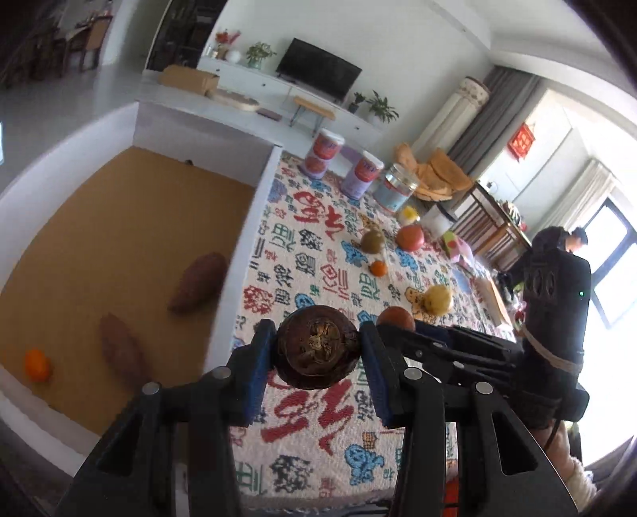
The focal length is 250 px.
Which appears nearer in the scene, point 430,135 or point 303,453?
point 303,453

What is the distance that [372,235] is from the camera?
0.466m

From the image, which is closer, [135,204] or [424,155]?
[135,204]

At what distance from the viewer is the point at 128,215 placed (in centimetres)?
26.6

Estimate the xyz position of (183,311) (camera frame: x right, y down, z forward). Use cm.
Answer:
(-14.3, 5.4, 23.8)

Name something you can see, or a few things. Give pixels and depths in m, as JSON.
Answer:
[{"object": "box", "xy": [119, 247], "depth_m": 0.235}, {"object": "dark brown fruit", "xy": [317, 350], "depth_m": 0.101}]

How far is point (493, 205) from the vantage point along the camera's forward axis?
74.23 inches

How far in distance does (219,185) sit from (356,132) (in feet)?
8.678

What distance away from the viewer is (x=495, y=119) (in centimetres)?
182.0

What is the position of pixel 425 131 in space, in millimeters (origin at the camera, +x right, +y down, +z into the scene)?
(1332, -1585, 2439)

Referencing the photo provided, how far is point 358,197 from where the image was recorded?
61.3cm

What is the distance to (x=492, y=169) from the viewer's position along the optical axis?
203.2cm

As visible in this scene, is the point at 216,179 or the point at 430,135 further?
the point at 430,135

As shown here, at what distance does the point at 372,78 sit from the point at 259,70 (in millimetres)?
1286

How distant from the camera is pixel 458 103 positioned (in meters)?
2.036

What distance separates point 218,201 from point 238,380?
1.166 ft

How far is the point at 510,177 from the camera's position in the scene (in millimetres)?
2066
